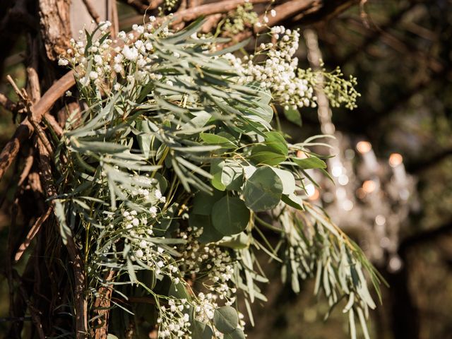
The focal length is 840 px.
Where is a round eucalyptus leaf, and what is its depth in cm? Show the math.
Pixel: (263, 190)
Edge pixels: (254, 210), (271, 169)
Apparent span = sqrt((271 - 254)**2 + (210 - 169)**2) = 44 px
Real span ~ 5.4 cm
Distance = focal length * real span / apparent span = 840 * 5.4 / 44 = 103.1 cm
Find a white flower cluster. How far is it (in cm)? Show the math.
Pixel: (114, 56)
Edge pixels: (60, 64), (170, 33)
Apparent span = sqrt((170 - 60)**2 + (64 - 33)**2) = 114 px
Real span ~ 14.3 cm
Distance = focal length * real span / apparent span = 840 * 14.3 / 114 = 105.4 cm
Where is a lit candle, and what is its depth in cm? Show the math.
Pixel: (397, 169)
Edge pixels: (393, 153), (402, 186)
Apparent span = sqrt((402 - 393)**2 + (186 - 153)**2) = 34 px
Real span ~ 11.7 cm
Distance = focal length * real span / apparent span = 840 * 11.7 / 34 = 289.1 cm
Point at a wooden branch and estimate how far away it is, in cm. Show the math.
Pixel: (32, 234)
Edge pixels: (14, 260), (50, 207)
Apparent span = sqrt((50 - 14)**2 + (260 - 207)**2) = 64 px
Real span ~ 8.1 cm
Distance = focal length * real span / apparent span = 840 * 8.1 / 64 = 106.3 cm
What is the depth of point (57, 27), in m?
1.159
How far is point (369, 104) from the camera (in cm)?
373.2
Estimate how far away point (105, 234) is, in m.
1.021
